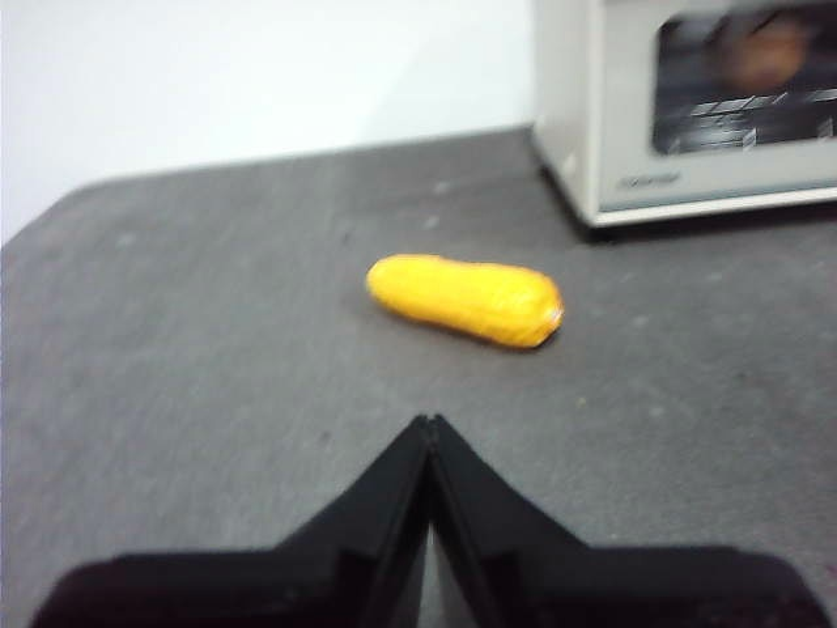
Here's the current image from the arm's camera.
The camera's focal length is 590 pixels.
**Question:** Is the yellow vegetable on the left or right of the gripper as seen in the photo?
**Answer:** right

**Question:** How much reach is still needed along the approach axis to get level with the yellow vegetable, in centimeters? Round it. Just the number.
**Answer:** 21

